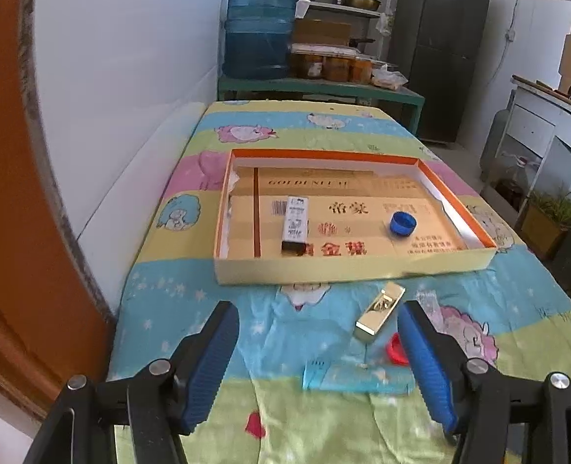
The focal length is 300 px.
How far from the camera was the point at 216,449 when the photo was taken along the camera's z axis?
6.10 inches

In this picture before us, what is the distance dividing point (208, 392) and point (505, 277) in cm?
35.1

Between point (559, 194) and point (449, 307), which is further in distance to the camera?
point (559, 194)

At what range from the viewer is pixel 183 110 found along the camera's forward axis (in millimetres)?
501

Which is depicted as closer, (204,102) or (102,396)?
(102,396)

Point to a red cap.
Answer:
(395,349)

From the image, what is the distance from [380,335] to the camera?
0.765ft

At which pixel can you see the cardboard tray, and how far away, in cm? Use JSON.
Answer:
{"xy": [352, 270], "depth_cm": 26.9}

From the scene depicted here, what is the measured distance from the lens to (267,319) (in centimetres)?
24.2

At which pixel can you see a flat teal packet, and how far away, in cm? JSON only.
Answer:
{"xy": [354, 375], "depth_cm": 19.5}

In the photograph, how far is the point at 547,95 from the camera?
34.28 inches

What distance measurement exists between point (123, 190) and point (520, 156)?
5.733 feet

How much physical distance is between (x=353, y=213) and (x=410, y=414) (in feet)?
0.789

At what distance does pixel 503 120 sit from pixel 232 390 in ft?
6.316

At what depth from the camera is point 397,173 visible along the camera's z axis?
460mm

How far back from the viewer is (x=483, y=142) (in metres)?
1.949

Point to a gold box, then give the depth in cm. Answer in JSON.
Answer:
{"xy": [380, 315], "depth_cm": 23.1}

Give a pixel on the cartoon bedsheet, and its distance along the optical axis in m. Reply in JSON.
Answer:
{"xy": [323, 434], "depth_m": 0.168}

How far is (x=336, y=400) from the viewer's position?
0.620ft

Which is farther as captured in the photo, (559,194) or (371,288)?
(559,194)

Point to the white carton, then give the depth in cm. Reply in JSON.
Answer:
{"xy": [296, 218], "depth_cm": 32.9}

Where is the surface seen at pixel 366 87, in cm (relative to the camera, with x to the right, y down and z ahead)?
(30.3, -56.1, 105.0)

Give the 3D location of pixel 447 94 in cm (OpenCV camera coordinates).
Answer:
(120.0, -105.2, 189.0)
